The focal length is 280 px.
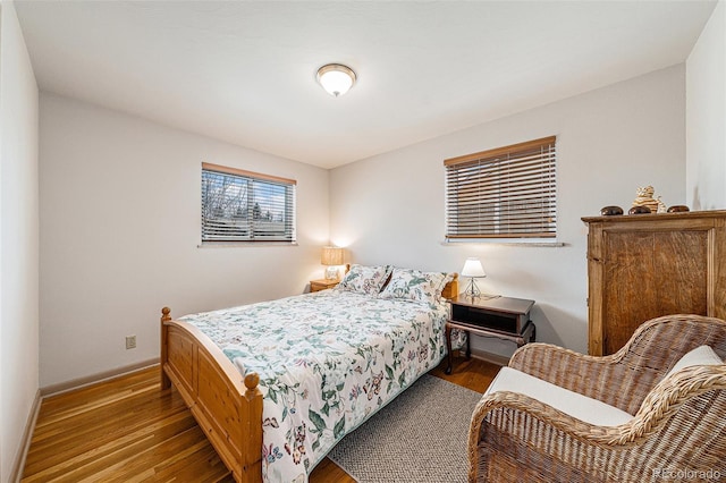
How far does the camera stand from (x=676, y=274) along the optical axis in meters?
1.38

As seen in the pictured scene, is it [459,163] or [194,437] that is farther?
[459,163]

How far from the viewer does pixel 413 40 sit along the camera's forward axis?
5.68ft

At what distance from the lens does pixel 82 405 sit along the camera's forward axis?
2.16 m

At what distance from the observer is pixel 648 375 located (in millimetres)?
1297

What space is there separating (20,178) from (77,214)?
832 mm

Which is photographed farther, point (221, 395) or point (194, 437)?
point (194, 437)

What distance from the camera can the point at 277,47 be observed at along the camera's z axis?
69.9 inches

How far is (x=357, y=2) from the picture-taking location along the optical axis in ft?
4.81

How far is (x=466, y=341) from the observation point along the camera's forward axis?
3.00 meters

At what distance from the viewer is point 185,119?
2.80 meters

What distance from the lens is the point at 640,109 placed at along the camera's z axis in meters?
2.17

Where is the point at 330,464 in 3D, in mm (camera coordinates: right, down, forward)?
(-188, 1295, 1606)

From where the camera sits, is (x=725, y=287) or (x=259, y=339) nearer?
(x=725, y=287)

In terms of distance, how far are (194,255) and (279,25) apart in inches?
99.5

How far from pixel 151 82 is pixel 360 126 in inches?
71.9

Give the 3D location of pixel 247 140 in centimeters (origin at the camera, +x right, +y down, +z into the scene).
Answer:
(-140, -123, 336)

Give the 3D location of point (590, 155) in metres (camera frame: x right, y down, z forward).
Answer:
(1.96, -0.74, 2.38)

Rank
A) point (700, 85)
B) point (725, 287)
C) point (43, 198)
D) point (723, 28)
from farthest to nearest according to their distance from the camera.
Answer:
point (43, 198), point (700, 85), point (723, 28), point (725, 287)

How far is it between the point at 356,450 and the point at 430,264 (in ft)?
7.03

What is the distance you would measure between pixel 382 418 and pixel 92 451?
1827 mm

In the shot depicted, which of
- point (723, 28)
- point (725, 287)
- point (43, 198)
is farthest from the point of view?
point (43, 198)

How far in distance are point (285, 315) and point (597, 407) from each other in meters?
2.16
